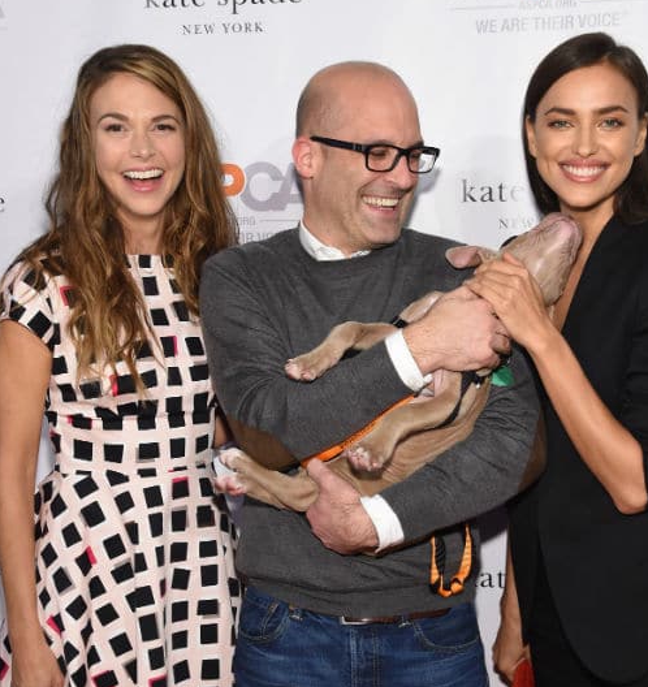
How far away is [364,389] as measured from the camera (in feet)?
6.75

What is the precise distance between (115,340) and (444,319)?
0.85 m

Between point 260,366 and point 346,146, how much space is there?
22.3 inches

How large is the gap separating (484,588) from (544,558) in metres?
1.14

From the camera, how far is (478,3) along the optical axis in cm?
317

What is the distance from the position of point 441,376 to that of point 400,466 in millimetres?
234

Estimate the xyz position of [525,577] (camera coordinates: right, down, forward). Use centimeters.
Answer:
(50, 58, 241)

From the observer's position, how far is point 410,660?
2220mm

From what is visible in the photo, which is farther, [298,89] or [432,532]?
[298,89]

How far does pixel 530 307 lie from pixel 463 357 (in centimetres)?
18

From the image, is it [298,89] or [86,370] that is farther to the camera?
[298,89]

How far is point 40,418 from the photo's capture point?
2.51 m

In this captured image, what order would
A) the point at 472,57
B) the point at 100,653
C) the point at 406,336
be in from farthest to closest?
the point at 472,57 > the point at 100,653 > the point at 406,336

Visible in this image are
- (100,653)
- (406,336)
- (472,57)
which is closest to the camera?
(406,336)

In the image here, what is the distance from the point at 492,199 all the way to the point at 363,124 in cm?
103

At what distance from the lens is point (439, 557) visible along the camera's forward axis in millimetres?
2221

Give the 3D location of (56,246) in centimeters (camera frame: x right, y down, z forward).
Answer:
(-70, -25, 259)

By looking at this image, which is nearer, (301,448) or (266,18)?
(301,448)

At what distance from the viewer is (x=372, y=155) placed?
232 cm

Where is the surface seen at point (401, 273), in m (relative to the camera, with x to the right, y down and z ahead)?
(0.19, -0.17, 2.40)

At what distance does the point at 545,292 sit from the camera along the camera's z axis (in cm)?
231

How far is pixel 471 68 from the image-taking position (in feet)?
10.5

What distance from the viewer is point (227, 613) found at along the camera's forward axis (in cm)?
260
